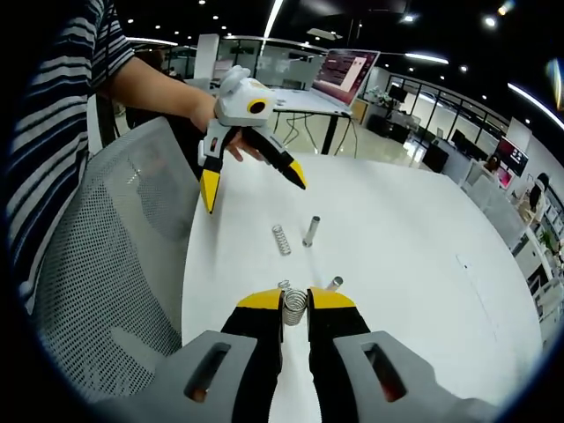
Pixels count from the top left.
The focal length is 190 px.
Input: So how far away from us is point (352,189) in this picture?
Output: 45.5 cm
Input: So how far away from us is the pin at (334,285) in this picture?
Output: 19.0 cm
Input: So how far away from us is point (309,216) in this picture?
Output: 35.4 cm
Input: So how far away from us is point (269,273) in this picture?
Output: 24.8 cm
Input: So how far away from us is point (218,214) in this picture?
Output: 31.8 cm
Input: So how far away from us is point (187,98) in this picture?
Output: 22.7 cm
